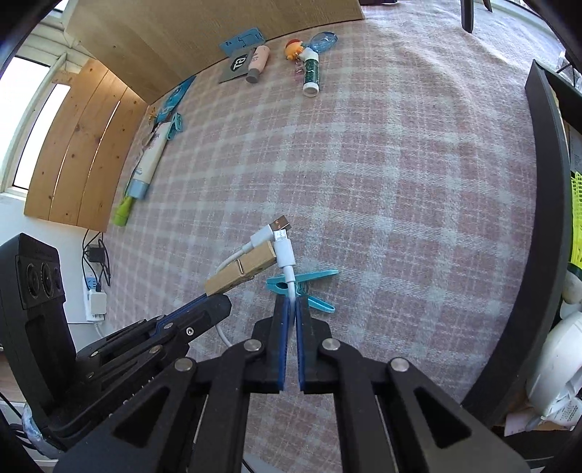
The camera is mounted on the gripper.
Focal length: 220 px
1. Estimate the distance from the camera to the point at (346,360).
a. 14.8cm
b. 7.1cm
b.
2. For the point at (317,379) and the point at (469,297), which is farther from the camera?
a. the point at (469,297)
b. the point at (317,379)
a.
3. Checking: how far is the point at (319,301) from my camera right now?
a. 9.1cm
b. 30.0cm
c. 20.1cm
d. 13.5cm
d.
